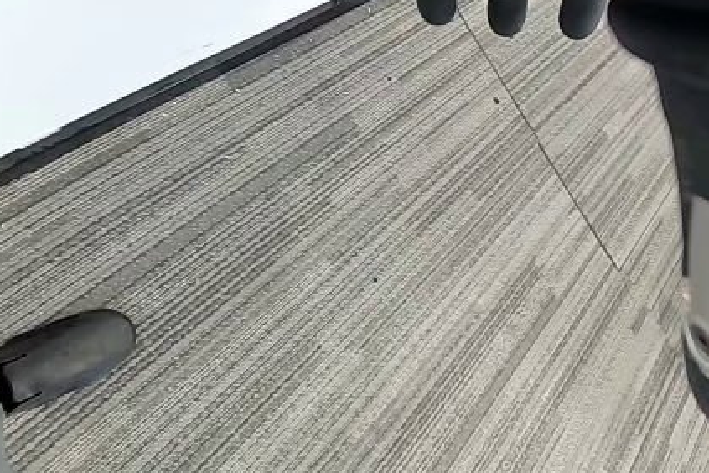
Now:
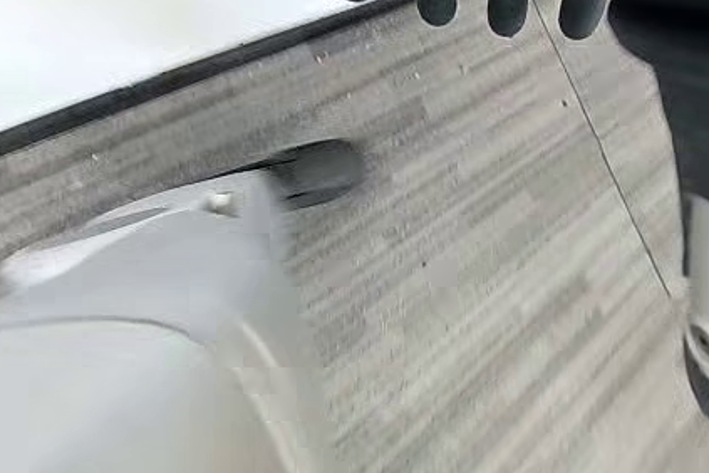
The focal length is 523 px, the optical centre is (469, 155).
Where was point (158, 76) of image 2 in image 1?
[61, 130]
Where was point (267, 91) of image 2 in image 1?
[186, 129]
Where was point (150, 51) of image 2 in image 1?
[48, 108]
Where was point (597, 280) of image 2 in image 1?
[548, 265]
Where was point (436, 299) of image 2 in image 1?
[392, 311]
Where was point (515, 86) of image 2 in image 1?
[445, 88]
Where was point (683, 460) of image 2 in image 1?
[646, 419]
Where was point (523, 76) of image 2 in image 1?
[452, 77]
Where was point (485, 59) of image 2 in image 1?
[412, 68]
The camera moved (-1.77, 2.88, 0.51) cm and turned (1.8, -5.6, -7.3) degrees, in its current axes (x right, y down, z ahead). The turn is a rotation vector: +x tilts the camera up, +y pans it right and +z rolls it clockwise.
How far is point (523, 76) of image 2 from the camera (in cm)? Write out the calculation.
In image 1: (452, 77)
Lens distortion: small
Without the rotation = (452, 77) rotated by (-1.8, 5.6, 7.3) degrees = (512, 95)
Disparity in y = 95 − 76 = 19 px
Pixels from centre = 95 − 155 = -60 px
Depth = (focal length × move down − pixels from centre × move ahead) / disparity = (523 × 2.88 − (-60) × 0.51) / 19 = (1506.24 − (-30.6)) / 19 = 1536.84 / 19 = 80.9 cm
